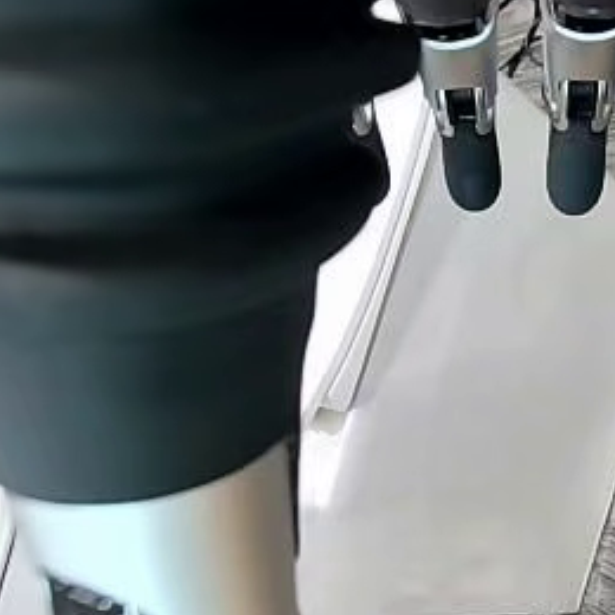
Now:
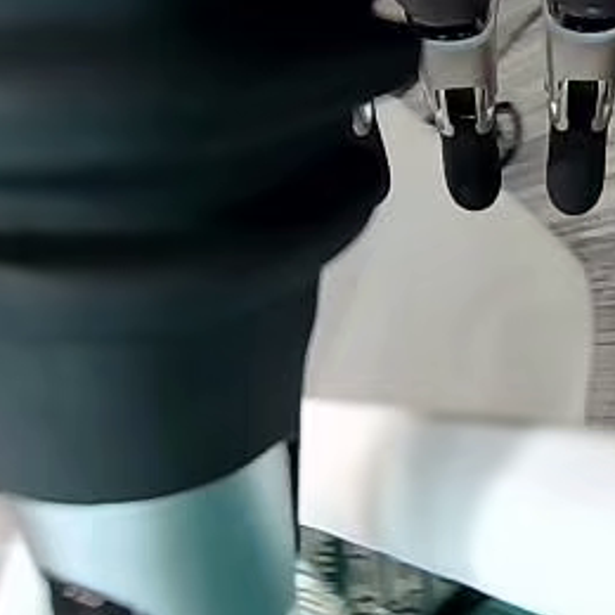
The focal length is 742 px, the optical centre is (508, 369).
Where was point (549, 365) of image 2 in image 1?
[614, 340]
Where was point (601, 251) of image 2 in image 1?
out of view
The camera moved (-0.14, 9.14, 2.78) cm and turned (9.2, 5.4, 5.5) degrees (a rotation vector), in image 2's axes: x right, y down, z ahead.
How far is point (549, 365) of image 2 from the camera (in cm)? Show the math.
Same point in image 1: (614, 340)
Lens distortion: small
Without the rotation = (614, 340) rotated by (-9.2, -5.4, -5.5) degrees = (546, 453)
Disparity in y = 453 − 365 = 88 px
Pixels from centre = 453 − 369 = 84 px
Depth = (focal length × move down − pixels from centre × move ahead) / disparity = (742 × 9.14 − 84 × 2.78) / 88 = (6781.88 − 233.52) / 88 = 6548.36 / 88 = 74.4 cm
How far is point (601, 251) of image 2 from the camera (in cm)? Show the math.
Same point in image 1: out of view, so can't triangulate
Depth by eye ≈ 81.0 cm
